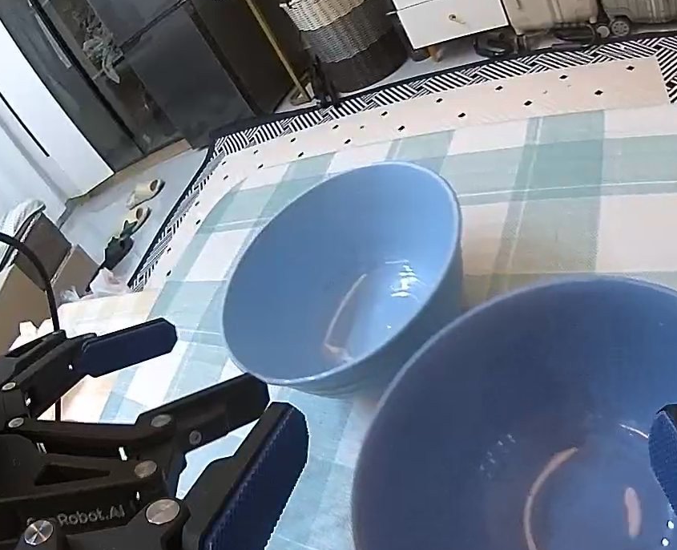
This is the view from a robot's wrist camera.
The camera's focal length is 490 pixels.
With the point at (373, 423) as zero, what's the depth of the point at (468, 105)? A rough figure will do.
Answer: Looks like 1244 millimetres.
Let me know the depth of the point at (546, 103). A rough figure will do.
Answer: 1268 millimetres or so.
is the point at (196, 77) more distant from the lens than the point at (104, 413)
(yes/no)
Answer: yes
